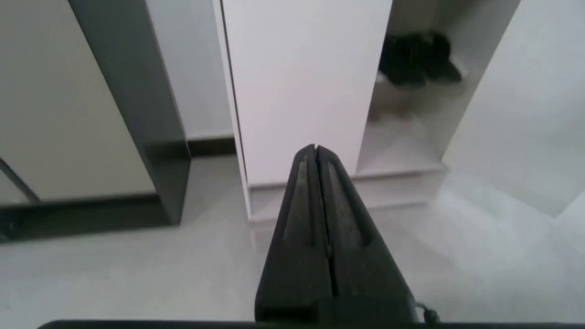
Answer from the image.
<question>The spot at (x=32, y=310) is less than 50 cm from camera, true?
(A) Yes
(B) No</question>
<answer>(B)</answer>
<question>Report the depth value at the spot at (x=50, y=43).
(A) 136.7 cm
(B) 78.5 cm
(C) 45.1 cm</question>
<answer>(C)</answer>
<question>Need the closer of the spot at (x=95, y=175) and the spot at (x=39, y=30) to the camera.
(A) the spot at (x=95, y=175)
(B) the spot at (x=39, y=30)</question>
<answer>(B)</answer>
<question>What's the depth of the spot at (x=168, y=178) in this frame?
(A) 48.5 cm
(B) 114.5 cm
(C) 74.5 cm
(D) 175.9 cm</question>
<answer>(C)</answer>
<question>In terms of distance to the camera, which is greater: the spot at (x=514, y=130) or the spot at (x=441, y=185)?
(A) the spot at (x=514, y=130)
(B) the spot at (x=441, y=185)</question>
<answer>(B)</answer>
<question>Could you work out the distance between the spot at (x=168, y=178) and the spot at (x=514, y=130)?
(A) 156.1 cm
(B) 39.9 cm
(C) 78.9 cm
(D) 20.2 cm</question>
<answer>(C)</answer>
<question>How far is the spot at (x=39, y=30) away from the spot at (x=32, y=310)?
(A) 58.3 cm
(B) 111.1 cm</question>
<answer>(A)</answer>
